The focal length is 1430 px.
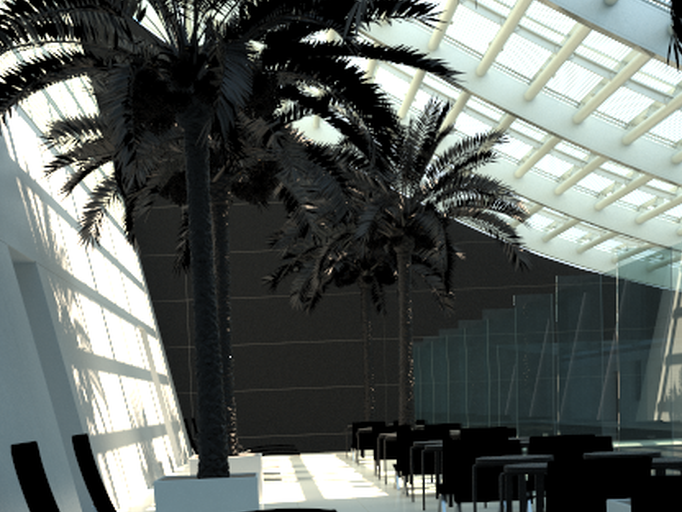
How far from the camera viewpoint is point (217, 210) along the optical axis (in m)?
20.2

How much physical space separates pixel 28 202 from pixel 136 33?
21.1 metres

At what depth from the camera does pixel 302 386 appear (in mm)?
38769

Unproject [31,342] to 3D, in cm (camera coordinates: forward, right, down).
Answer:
(1580, -340, 93)

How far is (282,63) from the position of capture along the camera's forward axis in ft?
46.9

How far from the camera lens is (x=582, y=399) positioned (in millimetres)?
16581

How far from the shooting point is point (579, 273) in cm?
3942

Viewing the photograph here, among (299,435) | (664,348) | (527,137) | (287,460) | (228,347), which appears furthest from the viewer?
(299,435)

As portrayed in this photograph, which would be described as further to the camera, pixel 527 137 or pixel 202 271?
pixel 527 137

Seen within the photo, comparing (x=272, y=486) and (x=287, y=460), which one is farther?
(x=287, y=460)

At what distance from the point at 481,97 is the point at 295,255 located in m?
4.28

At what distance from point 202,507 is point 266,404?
25.2m

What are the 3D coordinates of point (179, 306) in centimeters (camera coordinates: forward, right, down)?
(3880, -433, 133)

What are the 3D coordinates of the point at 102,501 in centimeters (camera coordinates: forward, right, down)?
(1114, -189, 191)

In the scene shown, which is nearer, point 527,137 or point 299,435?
point 527,137

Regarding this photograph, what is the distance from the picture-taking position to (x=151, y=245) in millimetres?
38953

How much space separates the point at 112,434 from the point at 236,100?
30.9ft

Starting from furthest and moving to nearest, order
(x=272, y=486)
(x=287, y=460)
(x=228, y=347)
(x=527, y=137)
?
(x=287, y=460), (x=527, y=137), (x=272, y=486), (x=228, y=347)

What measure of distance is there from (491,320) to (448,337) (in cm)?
568

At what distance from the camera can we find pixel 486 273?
39.3 meters

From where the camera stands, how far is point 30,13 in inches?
561

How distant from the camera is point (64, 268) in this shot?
825 inches

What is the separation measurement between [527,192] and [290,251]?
26.1 ft
